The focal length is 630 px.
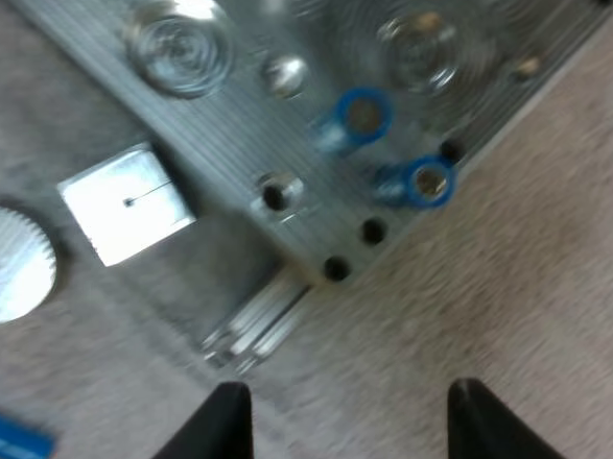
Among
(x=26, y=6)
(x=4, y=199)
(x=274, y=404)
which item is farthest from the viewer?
(x=274, y=404)

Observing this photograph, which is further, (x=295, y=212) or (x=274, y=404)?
(x=274, y=404)

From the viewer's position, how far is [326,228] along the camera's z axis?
9.95 inches

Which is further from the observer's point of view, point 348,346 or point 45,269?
point 348,346

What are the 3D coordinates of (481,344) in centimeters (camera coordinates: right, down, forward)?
(9.0, 5.9, 32.4)

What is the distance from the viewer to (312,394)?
315 mm

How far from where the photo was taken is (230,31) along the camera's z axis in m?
0.24

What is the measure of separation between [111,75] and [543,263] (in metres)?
0.23

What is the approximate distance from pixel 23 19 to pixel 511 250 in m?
0.25

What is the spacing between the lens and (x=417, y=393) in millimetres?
321

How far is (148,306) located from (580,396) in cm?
22.6

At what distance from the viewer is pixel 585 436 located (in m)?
0.33

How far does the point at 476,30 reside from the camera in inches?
10.10

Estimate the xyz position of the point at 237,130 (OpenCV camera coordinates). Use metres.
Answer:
(-0.026, -0.038, 0.246)

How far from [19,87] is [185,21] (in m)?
0.10

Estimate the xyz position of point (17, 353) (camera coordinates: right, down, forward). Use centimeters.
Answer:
(-13.4, 5.7, 29.7)

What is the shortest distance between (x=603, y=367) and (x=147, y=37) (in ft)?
0.90

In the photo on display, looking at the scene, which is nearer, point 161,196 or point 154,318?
point 161,196

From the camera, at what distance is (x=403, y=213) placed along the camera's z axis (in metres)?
0.26

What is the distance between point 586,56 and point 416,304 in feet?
0.50

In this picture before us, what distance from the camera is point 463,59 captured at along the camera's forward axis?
0.26m

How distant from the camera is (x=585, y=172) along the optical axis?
32.7 centimetres

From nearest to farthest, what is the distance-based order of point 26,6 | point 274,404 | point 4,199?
point 26,6
point 4,199
point 274,404
